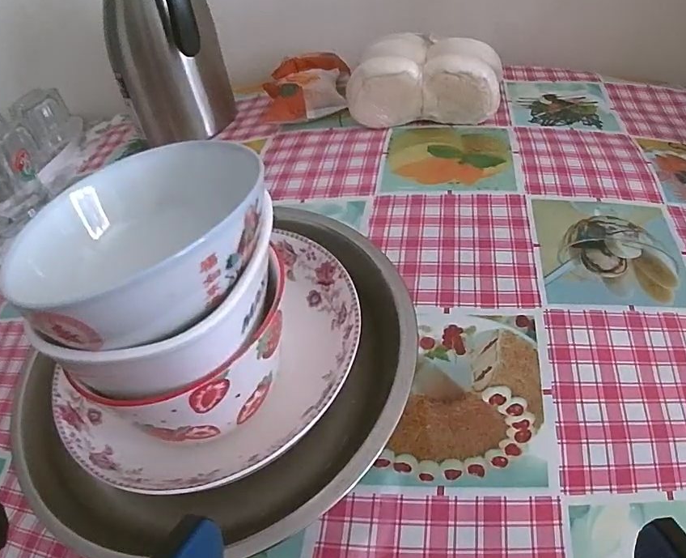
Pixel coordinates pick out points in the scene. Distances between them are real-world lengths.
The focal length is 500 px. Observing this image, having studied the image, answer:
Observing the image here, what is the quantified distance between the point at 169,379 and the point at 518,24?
618mm

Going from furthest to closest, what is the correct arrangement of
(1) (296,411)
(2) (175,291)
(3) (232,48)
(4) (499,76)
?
1. (3) (232,48)
2. (4) (499,76)
3. (1) (296,411)
4. (2) (175,291)

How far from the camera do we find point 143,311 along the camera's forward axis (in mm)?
152

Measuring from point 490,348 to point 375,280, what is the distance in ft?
0.270

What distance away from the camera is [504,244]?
346 millimetres

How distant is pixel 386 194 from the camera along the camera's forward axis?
40.8 cm

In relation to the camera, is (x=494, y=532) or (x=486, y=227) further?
(x=486, y=227)

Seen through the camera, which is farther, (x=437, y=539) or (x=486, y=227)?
(x=486, y=227)

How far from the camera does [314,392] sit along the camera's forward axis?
0.806 ft

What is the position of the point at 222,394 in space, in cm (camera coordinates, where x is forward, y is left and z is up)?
(19.4, 5.0, -4.5)

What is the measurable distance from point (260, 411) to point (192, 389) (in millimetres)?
71

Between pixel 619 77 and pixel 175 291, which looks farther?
pixel 619 77

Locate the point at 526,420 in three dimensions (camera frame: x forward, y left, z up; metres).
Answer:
(0.245, -0.098, -0.075)

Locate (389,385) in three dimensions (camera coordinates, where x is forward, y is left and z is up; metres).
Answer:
(0.216, -0.020, -0.047)

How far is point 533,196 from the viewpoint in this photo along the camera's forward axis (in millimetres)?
380

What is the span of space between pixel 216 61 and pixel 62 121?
0.311 m

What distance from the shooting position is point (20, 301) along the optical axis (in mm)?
145

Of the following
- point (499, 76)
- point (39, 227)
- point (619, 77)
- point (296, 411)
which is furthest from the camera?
point (619, 77)

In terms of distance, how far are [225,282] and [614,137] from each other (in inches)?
16.92

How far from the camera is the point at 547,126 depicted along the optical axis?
0.462m

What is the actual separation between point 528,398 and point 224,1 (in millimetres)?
645

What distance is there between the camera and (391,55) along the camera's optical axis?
1.533ft

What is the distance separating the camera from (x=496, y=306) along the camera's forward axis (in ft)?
1.006
